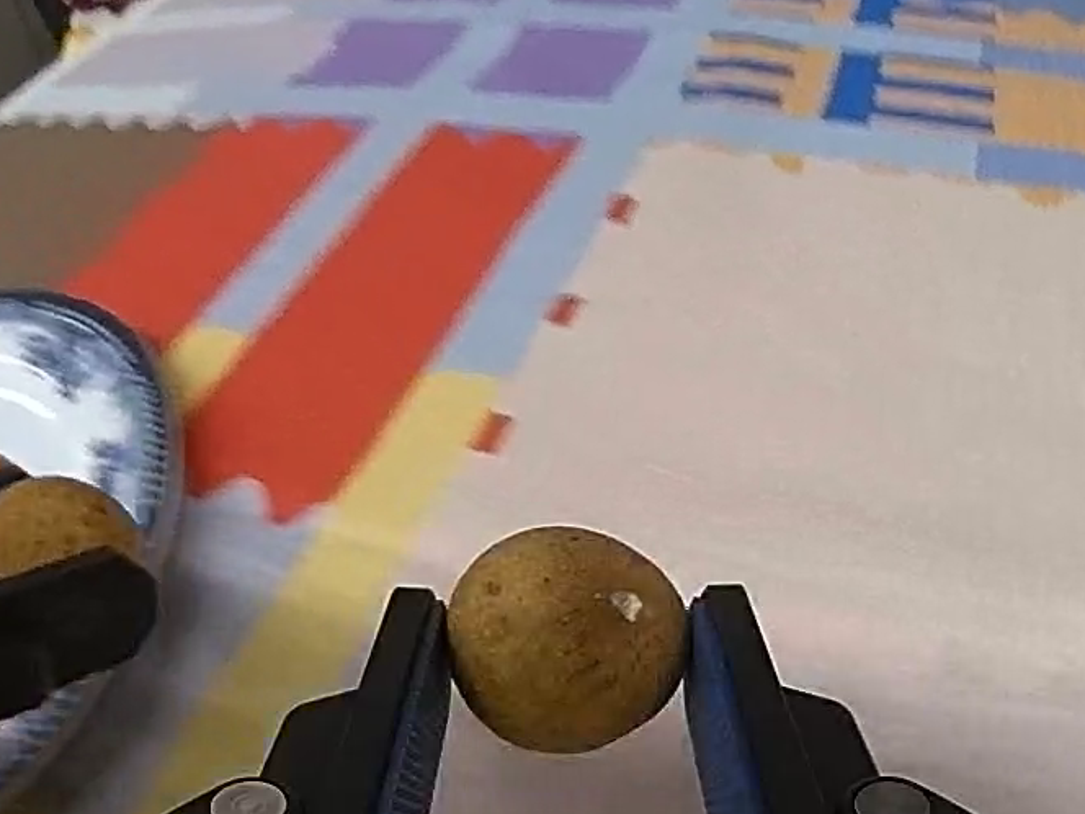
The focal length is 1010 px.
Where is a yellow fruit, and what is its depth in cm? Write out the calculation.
Location: (564, 625)
Edge pixels: (450, 639), (687, 639)
Span in pixels = 687 - 450 = 237 px
Actual span ≈ 2.6 cm
Distance = focal length * actual span / span in pixels = 1010 * 2.6 / 237 = 11.1 cm
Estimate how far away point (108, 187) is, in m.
0.382
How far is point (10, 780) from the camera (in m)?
0.174
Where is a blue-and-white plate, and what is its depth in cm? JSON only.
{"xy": [46, 381], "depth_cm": 28.0}
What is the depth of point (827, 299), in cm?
27.5
